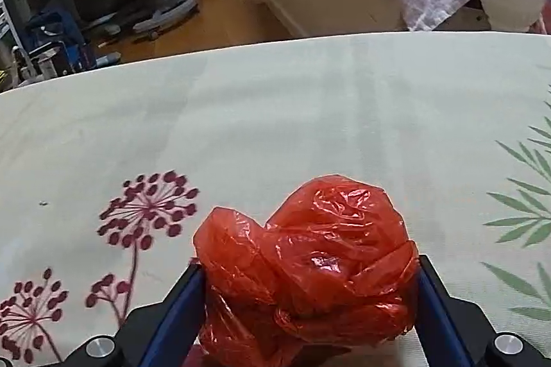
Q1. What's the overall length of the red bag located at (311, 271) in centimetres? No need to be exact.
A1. At full length, the red bag located at (311, 271) measures close to 6 cm.

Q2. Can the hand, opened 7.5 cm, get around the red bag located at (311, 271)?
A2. Yep

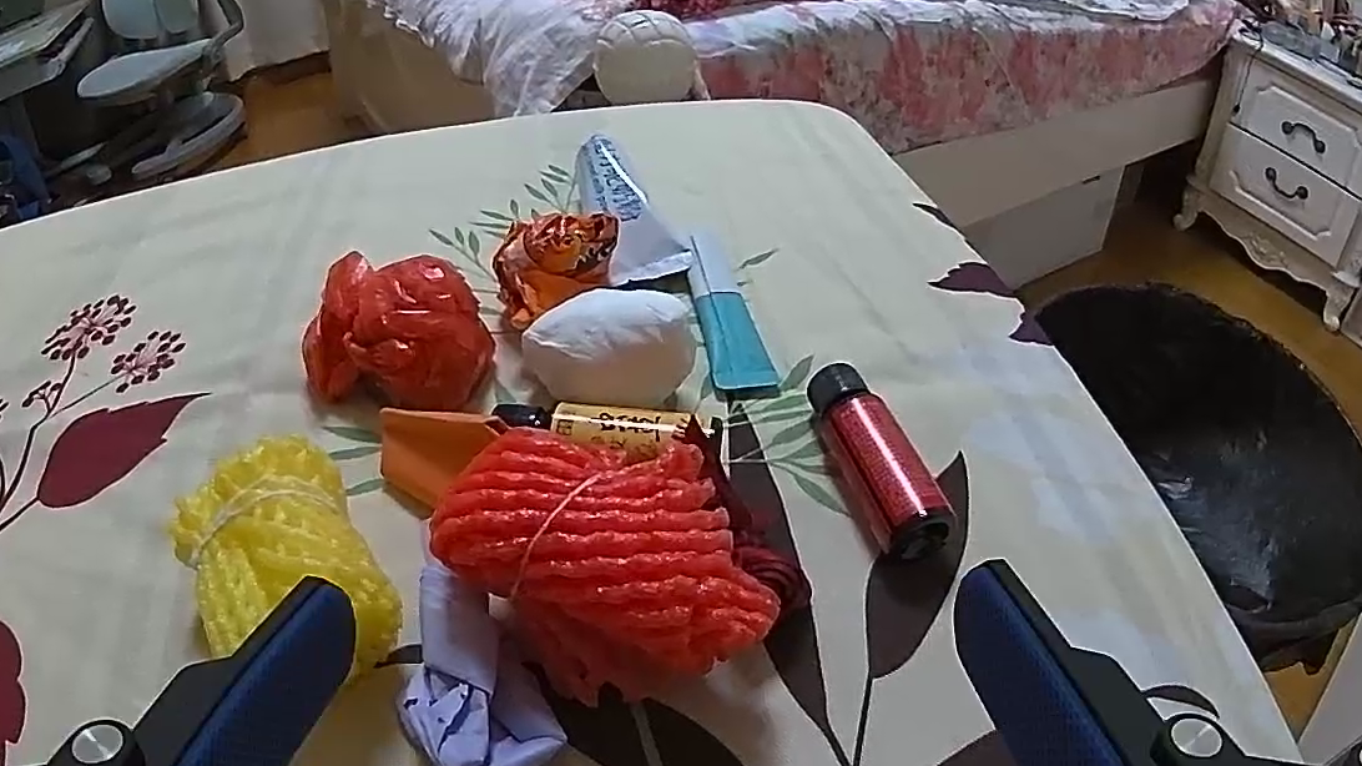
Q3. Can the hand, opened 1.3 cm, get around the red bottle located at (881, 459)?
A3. Nope

